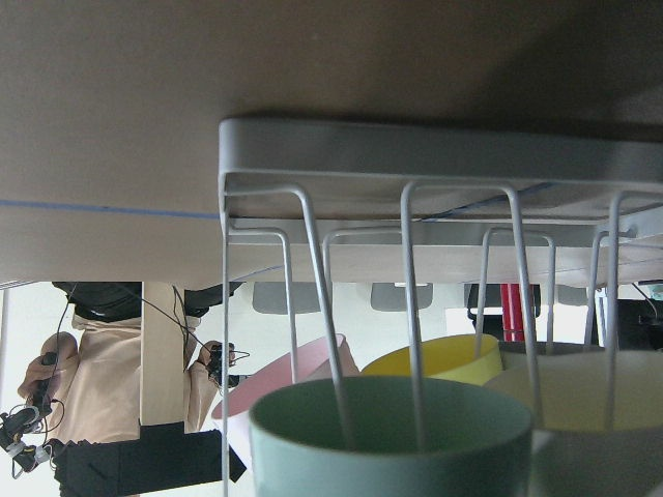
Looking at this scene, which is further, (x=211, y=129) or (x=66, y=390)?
(x=66, y=390)

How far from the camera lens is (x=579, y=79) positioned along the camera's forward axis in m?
0.116

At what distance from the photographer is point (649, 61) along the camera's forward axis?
0.108 metres

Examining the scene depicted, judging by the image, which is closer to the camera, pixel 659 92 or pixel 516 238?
pixel 659 92

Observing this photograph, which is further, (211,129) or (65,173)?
(65,173)

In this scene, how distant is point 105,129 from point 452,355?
0.217 meters

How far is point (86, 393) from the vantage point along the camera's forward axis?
1.550 meters

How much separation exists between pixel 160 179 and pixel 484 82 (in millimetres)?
124

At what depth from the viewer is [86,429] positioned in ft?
5.030

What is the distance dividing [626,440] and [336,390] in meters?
0.080

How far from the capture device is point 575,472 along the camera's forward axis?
13.1cm

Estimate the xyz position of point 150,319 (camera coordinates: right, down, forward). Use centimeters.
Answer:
(-45.3, 17.0, 120.4)

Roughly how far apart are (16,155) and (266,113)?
8.9 centimetres

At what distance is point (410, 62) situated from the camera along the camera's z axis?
0.106 meters

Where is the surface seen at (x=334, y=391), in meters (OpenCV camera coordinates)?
(0.001, 0.045, 0.155)

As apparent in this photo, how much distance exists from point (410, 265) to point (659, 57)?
3.46 inches

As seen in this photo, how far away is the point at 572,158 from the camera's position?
150 mm

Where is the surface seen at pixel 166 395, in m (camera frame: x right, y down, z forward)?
(-0.411, 0.356, 1.194)

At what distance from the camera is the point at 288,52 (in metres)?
0.100

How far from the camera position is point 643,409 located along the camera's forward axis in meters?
0.143

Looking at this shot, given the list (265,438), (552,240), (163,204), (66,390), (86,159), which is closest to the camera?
(265,438)

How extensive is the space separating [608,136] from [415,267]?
39.4 centimetres

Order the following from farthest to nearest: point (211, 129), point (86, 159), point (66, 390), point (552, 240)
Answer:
1. point (66, 390)
2. point (552, 240)
3. point (86, 159)
4. point (211, 129)
